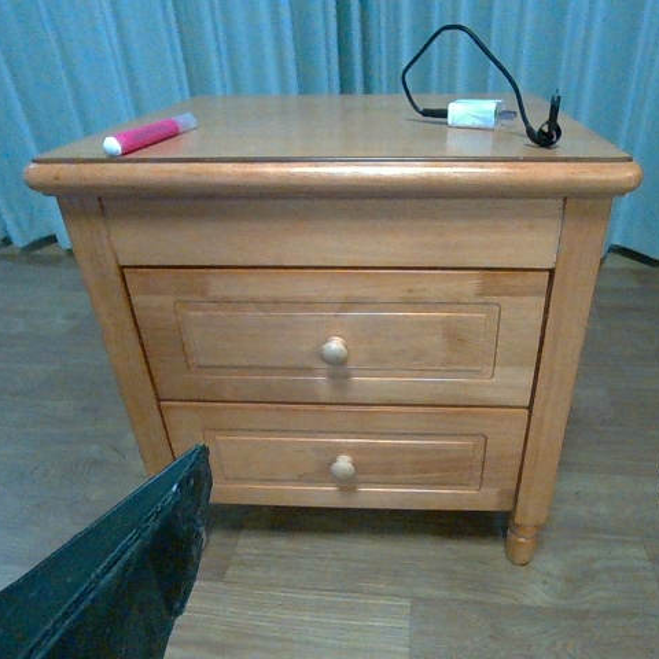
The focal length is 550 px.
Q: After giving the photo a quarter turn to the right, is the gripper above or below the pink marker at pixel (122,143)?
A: below
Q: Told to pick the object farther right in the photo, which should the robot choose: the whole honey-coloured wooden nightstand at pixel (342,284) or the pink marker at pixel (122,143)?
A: the whole honey-coloured wooden nightstand
